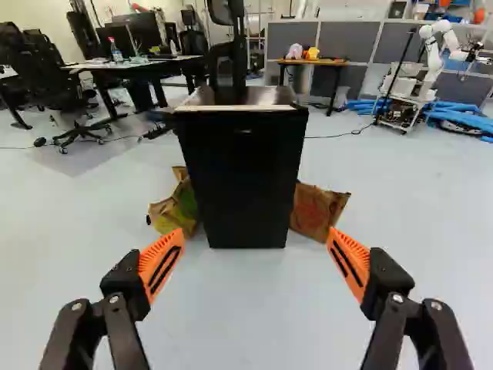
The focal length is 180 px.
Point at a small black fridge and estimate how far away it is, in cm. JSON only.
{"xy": [243, 180], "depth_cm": 77.6}
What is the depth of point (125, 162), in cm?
189.6
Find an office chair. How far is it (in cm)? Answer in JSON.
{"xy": [229, 46], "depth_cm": 96.3}
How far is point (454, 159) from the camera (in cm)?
188.3
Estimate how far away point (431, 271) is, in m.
1.00
